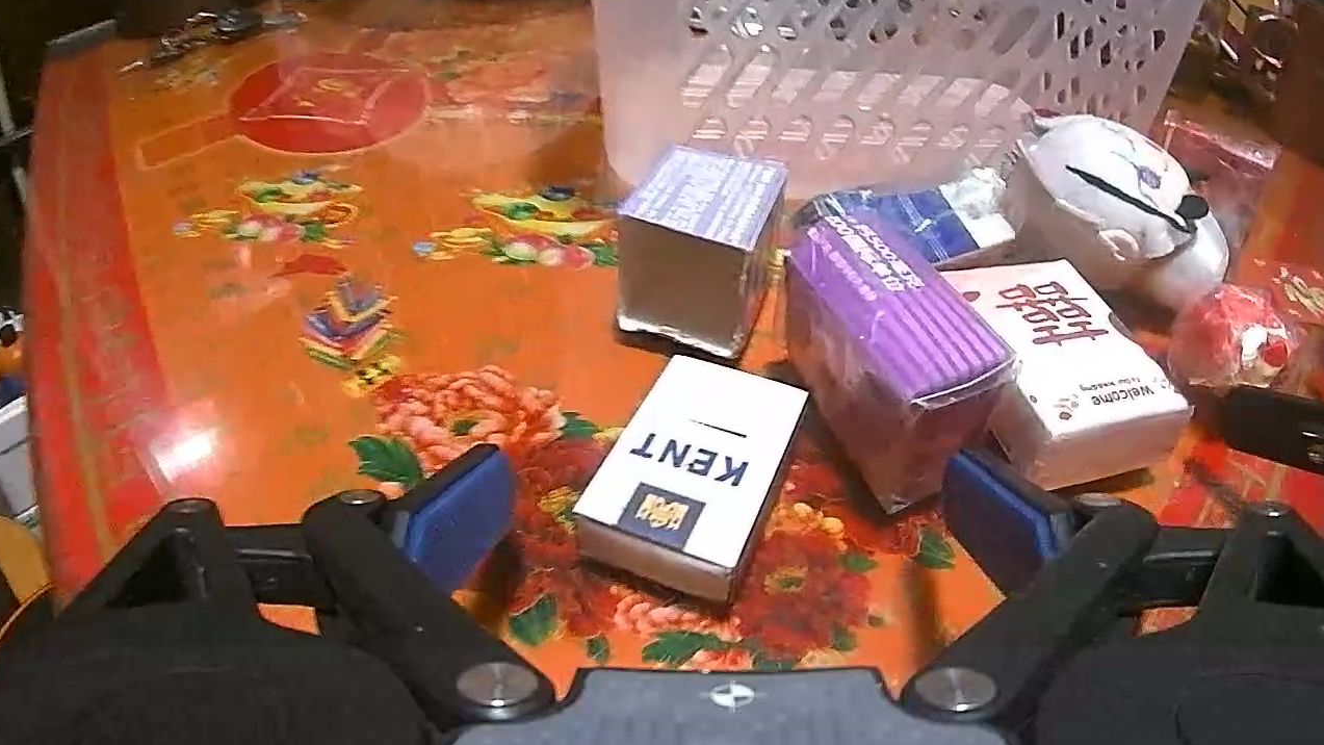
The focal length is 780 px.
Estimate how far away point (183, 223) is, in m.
0.267
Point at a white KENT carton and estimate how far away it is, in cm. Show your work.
Position in the image: (695, 478)
Edge pixels: (614, 444), (773, 504)
Size in pixels = sqrt((773 - 614)^2 + (504 - 444)^2) = 170 px
Physical size: about 3.7 cm
Distance from the camera = focal length * physical size / size in pixels = 780 * 3.7 / 170 = 17.0 cm
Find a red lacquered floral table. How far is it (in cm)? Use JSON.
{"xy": [258, 270], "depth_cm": 24.4}
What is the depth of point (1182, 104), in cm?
50.3
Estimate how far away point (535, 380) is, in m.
0.215
